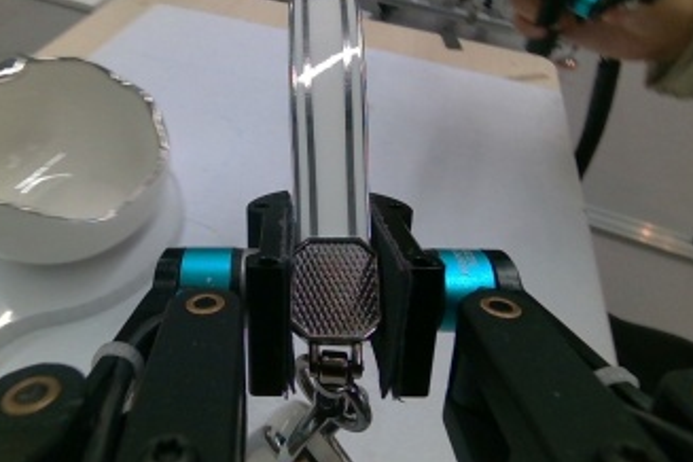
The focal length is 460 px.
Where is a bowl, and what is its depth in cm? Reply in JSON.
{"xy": [43, 140], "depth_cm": 31.1}
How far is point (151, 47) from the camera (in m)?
0.515
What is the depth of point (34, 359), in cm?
26.6
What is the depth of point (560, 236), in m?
0.365
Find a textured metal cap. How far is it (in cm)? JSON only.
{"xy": [333, 261], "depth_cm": 8.8}
